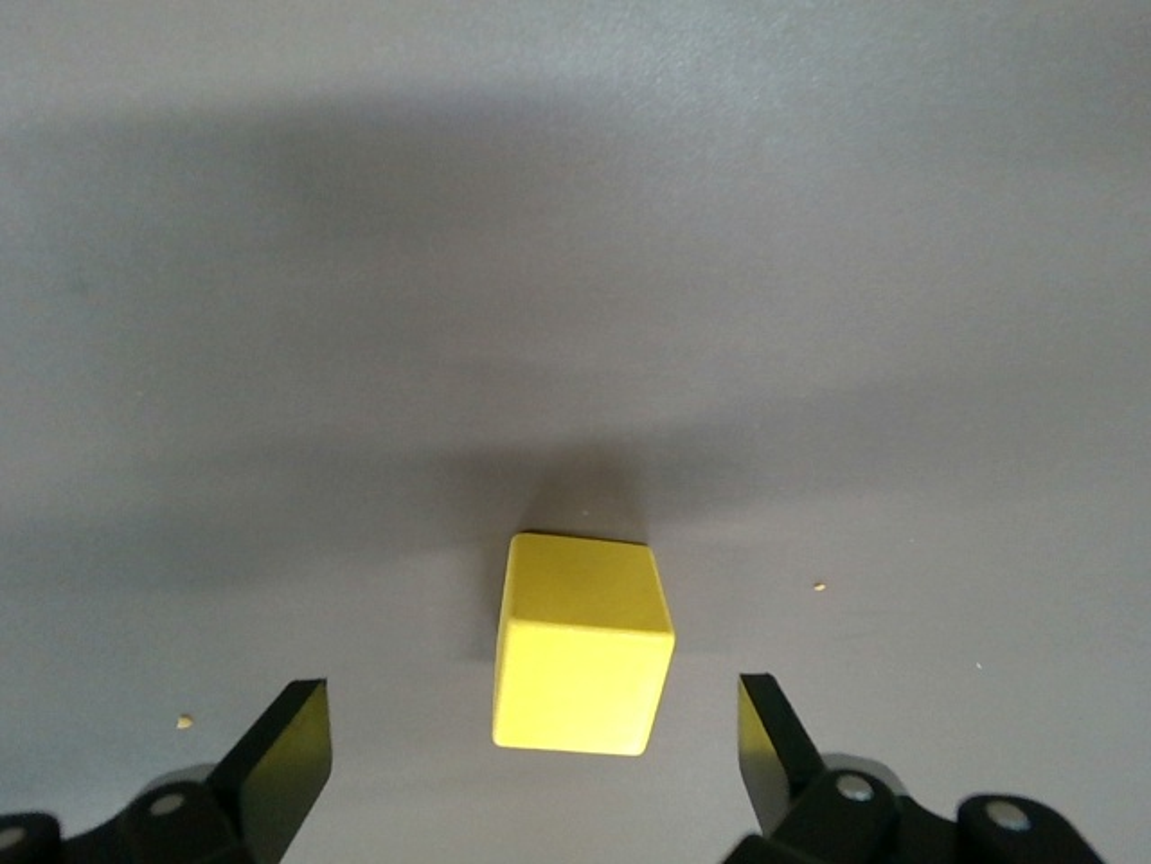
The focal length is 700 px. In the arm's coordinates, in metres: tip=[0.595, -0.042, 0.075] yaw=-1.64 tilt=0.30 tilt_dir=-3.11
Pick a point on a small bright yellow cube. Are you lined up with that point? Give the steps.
Small bright yellow cube: at (585, 621)
Spot straight below the gripper: (538, 515)
Gap right in the image ≈ 0.014 m
Gap up in the image ≈ -0.011 m
Image right, in the arm's axes = (cos(yaw), sin(yaw)) = (cos(-1.64), sin(-1.64)) = (-0.069, -0.998)
Image up, in the arm's axes = (-sin(yaw), cos(yaw)) = (0.998, -0.069)
Move = gap right * image right + gap up * image up = 0.014 * (-0.069, -0.998) + (-0.011) * (0.998, -0.069) = (-0.012, -0.013) m
Target = tip + move = (0.595, -0.042) + (-0.012, -0.013) = (0.583, -0.055) m
Distance to move = sqrt((-0.012)^2 + (-0.013)^2) = 0.018 m
Lined up (within 0.02 m)? 0.018 < 0.02, so yes
